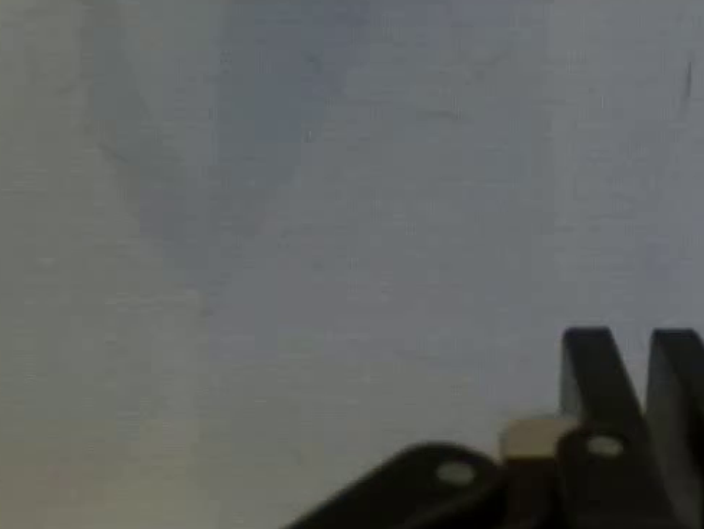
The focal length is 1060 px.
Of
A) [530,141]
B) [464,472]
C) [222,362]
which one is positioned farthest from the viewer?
[222,362]

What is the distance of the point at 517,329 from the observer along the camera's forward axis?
0.808 feet

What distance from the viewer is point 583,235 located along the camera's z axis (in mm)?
240

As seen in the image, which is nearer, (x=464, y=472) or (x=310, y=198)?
(x=464, y=472)

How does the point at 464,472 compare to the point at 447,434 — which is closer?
the point at 464,472

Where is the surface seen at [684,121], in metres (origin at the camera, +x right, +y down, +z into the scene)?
(0.076, -0.032, 0.234)

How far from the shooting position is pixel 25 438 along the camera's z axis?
0.893 ft

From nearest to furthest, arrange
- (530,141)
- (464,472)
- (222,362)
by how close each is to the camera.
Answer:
1. (464,472)
2. (530,141)
3. (222,362)

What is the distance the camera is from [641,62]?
234mm

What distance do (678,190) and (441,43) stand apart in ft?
0.209

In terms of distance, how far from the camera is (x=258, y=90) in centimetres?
24.8

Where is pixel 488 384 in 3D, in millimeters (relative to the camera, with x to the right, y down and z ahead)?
(33, 28, 250)

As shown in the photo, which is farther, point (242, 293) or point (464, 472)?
point (242, 293)

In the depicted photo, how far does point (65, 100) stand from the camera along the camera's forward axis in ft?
0.839

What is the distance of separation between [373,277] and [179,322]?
0.049 metres

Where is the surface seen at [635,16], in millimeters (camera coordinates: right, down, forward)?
(64, -56, 232)

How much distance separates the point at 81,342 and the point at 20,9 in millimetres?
80

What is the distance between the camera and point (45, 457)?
0.272 m

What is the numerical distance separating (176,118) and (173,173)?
13 mm

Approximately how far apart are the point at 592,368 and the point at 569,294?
0.095m

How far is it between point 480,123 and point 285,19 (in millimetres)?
51

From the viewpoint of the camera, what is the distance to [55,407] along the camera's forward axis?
0.884ft

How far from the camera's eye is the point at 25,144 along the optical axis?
0.851 feet
